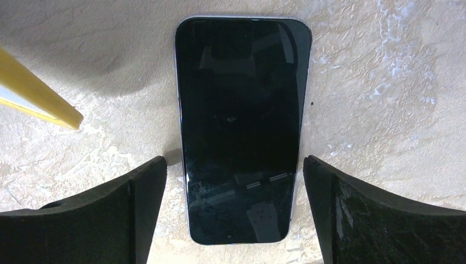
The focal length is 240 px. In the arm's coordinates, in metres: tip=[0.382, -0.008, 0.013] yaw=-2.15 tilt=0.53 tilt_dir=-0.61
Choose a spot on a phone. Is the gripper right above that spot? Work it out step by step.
Phone: pixel (243, 54)
Going straight down, the gripper lands at: (234, 160)
Gap right in the picture: about 0.004 m
Gap up in the picture: about 0.063 m
Picture right, in the arm's axes = (cos(yaw), sin(yaw)) = (cos(-2.15), sin(-2.15)) = (-0.547, -0.837)
Picture up, in the arm's axes = (-sin(yaw), cos(yaw)) = (0.837, -0.547)
Move = gap right * picture right + gap up * picture up = 0.004 * (-0.547, -0.837) + 0.063 * (0.837, -0.547) = (0.051, -0.038) m
Goal = tip + move = (0.382, -0.008) + (0.051, -0.038) = (0.433, -0.046) m
Length of the move = sqrt(0.051^2 + (-0.038)^2) = 0.064 m
Lined up (within 0.02 m)? 0.064 >= 0.02, so no
